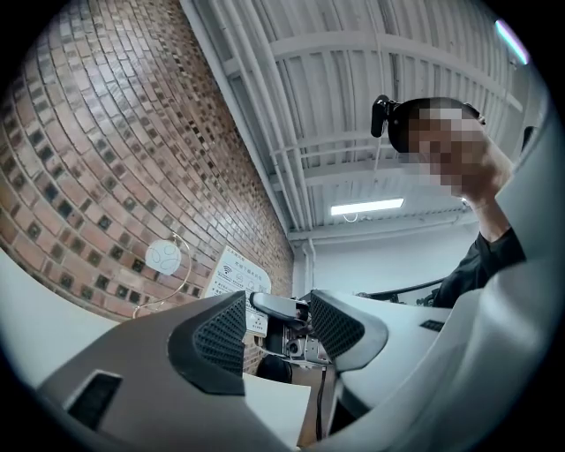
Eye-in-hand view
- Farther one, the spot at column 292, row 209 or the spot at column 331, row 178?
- The spot at column 292, row 209.
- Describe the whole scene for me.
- A fisheye view looks up past a two-jaw gripper with dark ribbed pads toward a white corrugated ceiling with beams and a lit light fixture. A brick wall fills the left side, with a white round object and a printed sign near it. On the right, a person in dark clothing with a blurred face is wearing something black on their head.
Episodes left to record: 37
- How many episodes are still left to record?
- 37 episodes
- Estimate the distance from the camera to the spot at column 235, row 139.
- 1.12 meters.
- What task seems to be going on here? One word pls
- Unclear
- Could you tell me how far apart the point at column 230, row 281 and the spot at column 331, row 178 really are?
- 2.08 meters.
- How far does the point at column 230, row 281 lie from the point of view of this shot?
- 0.19 meters.
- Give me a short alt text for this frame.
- Fisheye view from a gripper showing a brick wall, a white ceiling and a person with a pixelated face.
